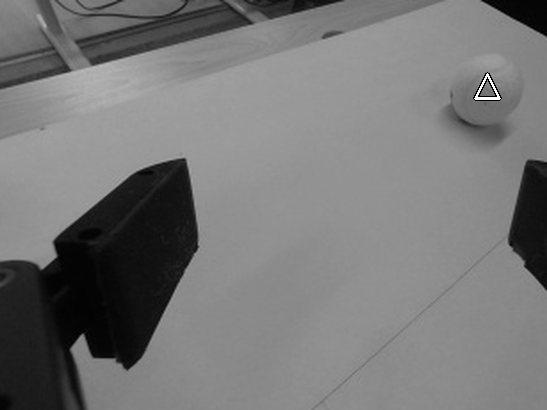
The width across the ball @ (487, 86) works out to 6.2 centimetres.
